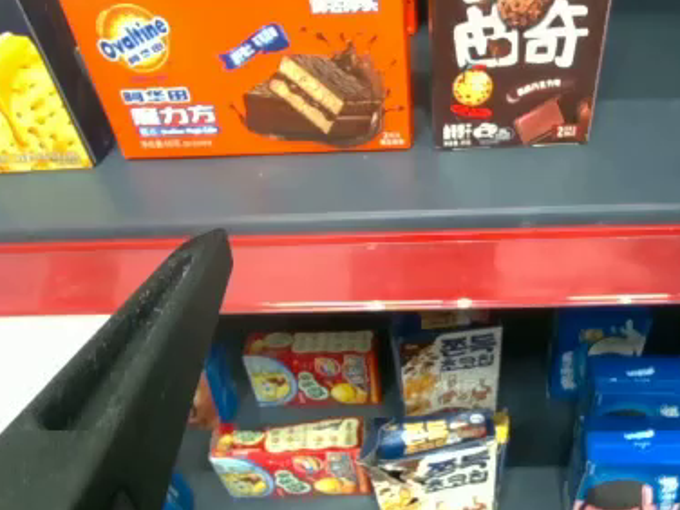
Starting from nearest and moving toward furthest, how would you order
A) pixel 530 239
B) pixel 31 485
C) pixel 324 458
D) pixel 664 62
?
pixel 31 485, pixel 530 239, pixel 664 62, pixel 324 458

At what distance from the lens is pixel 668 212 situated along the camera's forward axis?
11.12 inches

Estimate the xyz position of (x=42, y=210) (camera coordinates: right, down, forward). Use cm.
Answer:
(-15.9, -2.3, 34.2)

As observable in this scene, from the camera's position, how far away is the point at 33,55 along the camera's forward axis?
13.13 inches

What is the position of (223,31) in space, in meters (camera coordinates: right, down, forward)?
(-0.059, -0.115, 0.320)

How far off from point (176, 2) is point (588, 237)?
23.7 cm

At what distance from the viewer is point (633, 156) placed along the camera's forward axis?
320 mm

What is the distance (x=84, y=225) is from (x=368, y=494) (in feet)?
1.481

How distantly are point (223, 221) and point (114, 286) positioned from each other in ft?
0.228

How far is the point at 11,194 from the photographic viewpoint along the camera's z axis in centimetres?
35.9

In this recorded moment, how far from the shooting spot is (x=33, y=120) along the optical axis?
1.170 feet

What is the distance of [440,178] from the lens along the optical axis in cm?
32.5

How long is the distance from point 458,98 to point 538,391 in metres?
0.463

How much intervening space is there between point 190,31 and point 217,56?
17 mm

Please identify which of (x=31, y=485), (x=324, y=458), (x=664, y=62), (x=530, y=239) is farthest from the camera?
(x=324, y=458)

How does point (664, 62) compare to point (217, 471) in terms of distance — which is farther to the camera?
point (217, 471)

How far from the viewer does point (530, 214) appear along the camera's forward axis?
0.293 metres

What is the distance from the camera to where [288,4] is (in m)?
0.308

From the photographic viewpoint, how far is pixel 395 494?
1.693 feet

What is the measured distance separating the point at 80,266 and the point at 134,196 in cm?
4.7

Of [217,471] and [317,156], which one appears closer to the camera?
[317,156]

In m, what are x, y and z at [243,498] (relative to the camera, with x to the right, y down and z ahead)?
(-0.107, 0.272, 0.662)

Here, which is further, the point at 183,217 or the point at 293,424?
the point at 293,424
